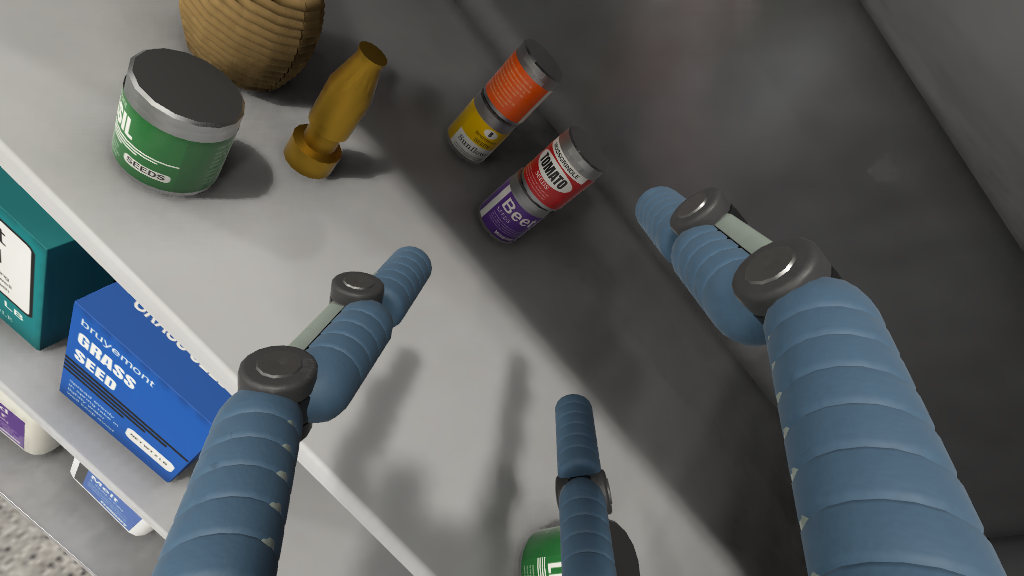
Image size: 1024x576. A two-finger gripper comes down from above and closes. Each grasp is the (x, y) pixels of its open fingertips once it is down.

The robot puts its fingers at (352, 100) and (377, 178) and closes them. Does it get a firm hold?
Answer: No

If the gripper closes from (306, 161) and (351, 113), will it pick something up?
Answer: No

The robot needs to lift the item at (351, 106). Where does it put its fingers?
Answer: [[309, 65], [383, 118]]

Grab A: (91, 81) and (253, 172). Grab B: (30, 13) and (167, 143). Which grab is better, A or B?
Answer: A

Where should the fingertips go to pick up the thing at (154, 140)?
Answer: [[89, 96], [251, 157]]

